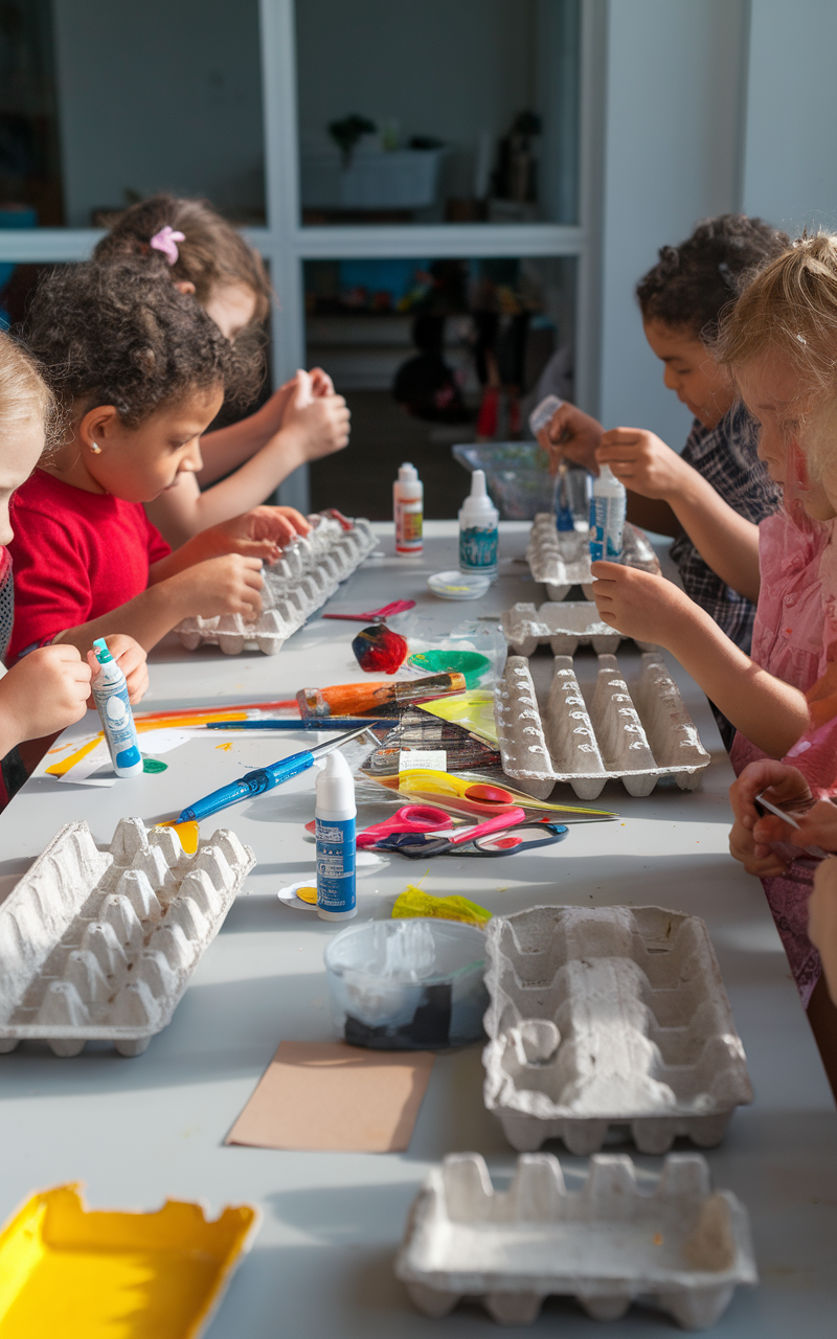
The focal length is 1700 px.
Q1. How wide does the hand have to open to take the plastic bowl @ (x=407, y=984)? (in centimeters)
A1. 9.9cm

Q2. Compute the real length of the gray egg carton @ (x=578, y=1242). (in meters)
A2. 0.184m

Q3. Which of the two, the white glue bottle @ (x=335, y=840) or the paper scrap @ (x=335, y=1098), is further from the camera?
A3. The white glue bottle

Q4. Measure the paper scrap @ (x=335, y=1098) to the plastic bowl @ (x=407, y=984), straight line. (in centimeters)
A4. 8.5cm

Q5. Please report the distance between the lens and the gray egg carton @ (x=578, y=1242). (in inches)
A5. 35.7in

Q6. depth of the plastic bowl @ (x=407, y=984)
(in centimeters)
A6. 107.5cm

